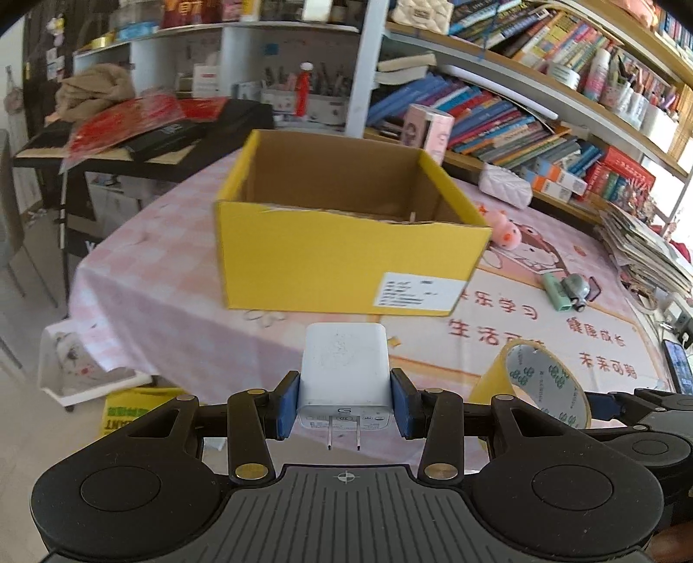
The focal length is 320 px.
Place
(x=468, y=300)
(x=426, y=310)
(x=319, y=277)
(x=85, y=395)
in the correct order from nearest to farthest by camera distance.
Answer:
(x=319, y=277)
(x=426, y=310)
(x=468, y=300)
(x=85, y=395)

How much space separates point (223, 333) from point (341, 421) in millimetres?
207

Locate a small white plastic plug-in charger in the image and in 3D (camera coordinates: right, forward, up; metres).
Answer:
(343, 373), at (-0.002, 0.130, -0.030)

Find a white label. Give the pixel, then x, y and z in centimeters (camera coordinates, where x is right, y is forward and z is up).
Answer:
(420, 292), at (7.0, 31.1, 0.7)

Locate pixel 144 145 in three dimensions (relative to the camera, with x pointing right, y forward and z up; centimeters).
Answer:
(-40.1, 49.2, 30.3)

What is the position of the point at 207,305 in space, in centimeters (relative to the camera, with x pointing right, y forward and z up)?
(-13.9, 29.8, -0.6)

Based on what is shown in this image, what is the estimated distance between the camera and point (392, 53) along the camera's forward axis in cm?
66.0

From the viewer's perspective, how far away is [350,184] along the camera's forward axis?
436 mm

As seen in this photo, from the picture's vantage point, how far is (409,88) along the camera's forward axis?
2.165 ft

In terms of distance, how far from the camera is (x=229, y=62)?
68.3cm

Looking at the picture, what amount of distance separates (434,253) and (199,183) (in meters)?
0.411

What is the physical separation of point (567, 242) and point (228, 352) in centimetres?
69.2

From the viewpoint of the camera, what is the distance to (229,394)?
0.374m

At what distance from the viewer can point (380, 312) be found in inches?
12.80

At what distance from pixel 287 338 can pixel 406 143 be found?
1.354ft

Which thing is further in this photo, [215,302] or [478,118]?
[478,118]

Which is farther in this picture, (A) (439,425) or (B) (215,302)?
(B) (215,302)

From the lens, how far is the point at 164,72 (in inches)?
32.49

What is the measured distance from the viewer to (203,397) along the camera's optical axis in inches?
16.27
